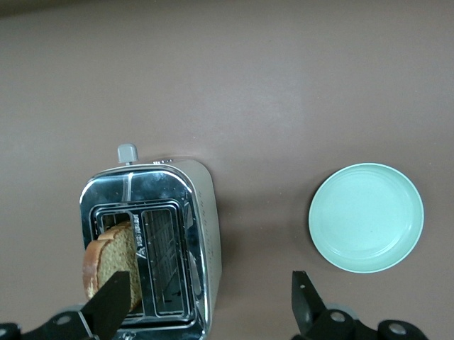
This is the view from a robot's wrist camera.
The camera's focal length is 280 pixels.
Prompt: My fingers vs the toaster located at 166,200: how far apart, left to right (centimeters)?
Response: 6.6 to the left

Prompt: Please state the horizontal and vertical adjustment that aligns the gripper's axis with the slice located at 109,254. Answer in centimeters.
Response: 13.0 to the left; 4.7 down

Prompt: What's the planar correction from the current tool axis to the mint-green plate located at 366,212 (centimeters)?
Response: 25.9 to the right; 3.9 down

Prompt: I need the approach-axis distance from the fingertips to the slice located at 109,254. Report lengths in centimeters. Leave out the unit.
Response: 15.1

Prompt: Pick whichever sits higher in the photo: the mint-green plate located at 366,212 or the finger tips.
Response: the mint-green plate located at 366,212

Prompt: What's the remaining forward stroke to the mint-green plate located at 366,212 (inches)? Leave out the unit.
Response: 13.0

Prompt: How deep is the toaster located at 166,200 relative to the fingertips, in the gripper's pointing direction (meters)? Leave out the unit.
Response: 0.167

